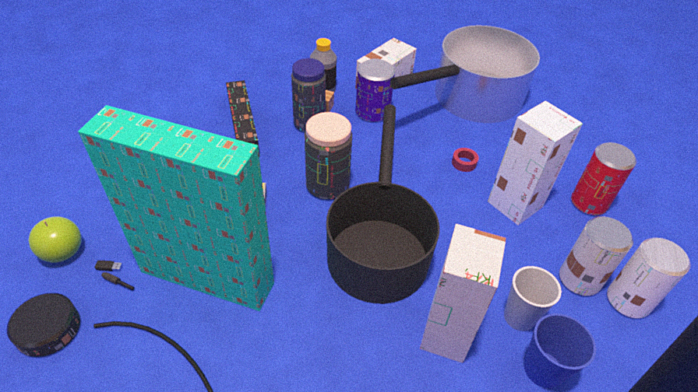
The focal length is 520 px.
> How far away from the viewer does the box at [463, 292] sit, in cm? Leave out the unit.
61.0
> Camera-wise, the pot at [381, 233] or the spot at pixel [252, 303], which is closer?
spot at pixel [252, 303]
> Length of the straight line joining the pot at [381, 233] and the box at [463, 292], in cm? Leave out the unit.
28.0
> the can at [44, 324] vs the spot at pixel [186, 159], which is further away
can at [44, 324]
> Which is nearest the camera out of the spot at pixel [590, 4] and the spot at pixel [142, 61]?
spot at pixel [142, 61]
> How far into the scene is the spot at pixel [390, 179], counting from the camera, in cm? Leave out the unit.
83.8
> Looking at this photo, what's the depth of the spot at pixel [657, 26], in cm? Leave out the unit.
140.3
